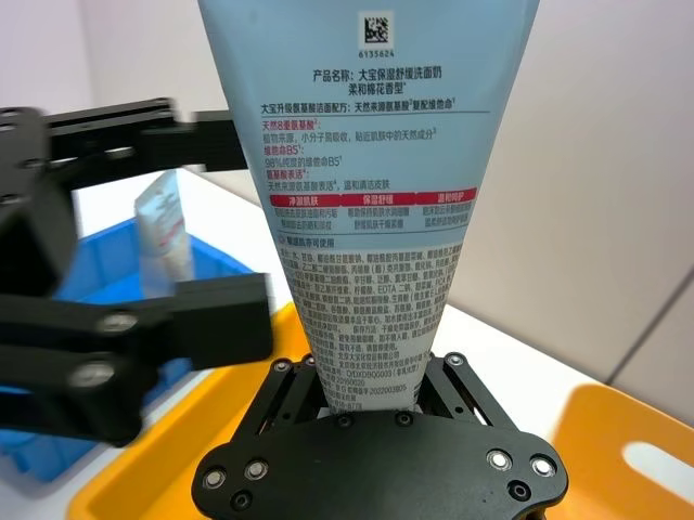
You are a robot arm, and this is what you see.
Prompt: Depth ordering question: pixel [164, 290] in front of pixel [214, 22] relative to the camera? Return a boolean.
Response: False

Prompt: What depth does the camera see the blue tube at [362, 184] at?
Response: 3.2 inches

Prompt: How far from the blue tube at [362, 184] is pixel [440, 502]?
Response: 3.0 inches

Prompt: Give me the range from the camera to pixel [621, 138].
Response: 15.2 inches

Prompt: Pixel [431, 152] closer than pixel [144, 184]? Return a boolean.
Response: True

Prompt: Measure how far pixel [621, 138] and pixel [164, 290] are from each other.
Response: 17.5 inches

